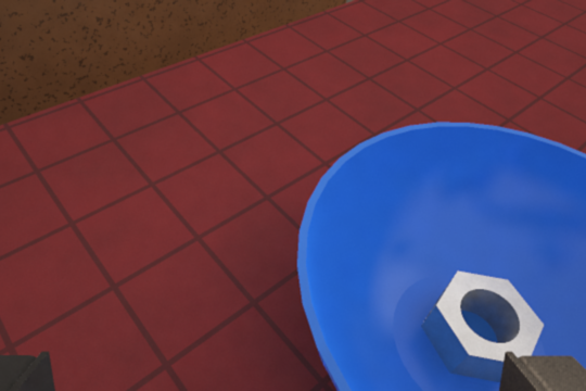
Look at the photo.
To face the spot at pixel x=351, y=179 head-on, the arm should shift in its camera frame up.
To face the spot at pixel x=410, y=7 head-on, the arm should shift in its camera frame up.
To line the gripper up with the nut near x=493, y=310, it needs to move 0.10 meters to the right.
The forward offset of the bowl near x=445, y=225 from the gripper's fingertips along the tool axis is 0.13 meters.
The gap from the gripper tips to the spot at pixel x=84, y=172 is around 0.20 meters.
